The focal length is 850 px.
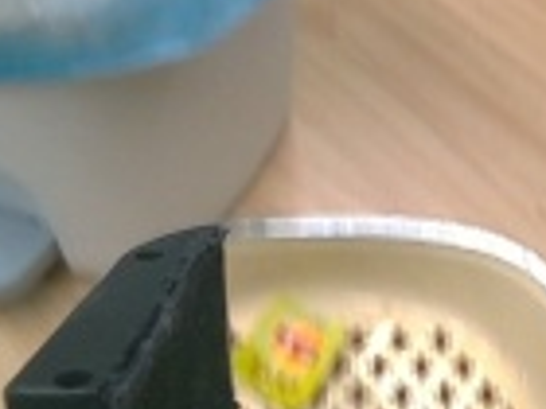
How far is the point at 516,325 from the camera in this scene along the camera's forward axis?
241 mm

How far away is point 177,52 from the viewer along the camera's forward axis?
11.27 inches

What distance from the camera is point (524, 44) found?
1.670 ft

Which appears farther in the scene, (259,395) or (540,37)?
(540,37)

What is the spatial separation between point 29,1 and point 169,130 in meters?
0.090

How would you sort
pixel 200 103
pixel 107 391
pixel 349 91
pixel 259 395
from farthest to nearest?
1. pixel 349 91
2. pixel 200 103
3. pixel 259 395
4. pixel 107 391

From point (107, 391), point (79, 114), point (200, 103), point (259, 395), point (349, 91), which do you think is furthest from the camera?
point (349, 91)

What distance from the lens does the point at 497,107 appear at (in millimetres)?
473

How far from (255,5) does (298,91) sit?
7.92 inches

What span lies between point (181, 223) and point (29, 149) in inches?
3.10

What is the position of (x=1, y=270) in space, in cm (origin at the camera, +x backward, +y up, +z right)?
(-37.1, -2.7, -10.9)

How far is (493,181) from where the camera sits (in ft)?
1.427

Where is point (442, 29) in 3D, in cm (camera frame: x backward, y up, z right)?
(-52.0, 10.9, 10.6)

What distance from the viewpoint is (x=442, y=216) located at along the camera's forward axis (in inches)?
16.55

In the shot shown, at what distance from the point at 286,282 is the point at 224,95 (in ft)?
0.421

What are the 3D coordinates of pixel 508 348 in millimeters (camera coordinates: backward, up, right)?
(-243, -43, 70)

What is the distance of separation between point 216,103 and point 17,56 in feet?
0.305

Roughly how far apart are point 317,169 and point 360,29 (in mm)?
122

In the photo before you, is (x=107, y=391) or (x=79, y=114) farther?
(x=79, y=114)

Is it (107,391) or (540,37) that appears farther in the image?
(540,37)

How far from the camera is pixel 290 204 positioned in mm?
429

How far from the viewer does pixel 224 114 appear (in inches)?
14.68

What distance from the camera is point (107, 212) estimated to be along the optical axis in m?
0.363
